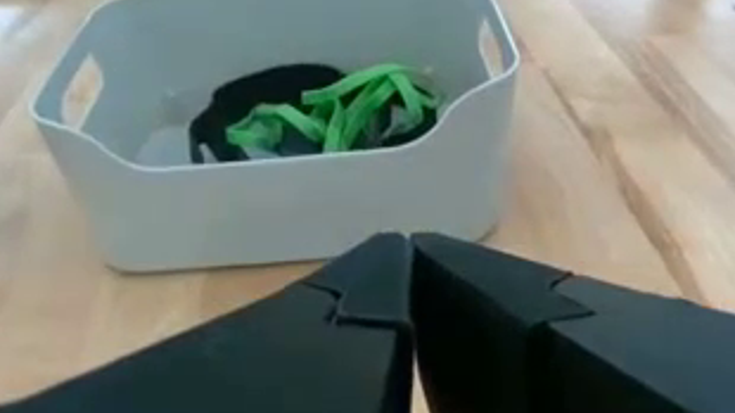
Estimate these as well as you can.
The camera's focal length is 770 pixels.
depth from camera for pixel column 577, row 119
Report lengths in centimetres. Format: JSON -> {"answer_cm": 40.5}
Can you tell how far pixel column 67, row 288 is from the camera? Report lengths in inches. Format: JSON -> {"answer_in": 13.1}
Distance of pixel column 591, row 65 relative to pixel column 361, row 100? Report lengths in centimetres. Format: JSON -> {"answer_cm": 16.5}
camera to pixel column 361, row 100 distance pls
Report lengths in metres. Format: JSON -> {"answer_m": 0.362}
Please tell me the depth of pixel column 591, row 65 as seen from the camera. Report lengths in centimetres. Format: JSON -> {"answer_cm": 45.2}
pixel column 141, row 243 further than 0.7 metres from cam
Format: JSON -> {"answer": false}
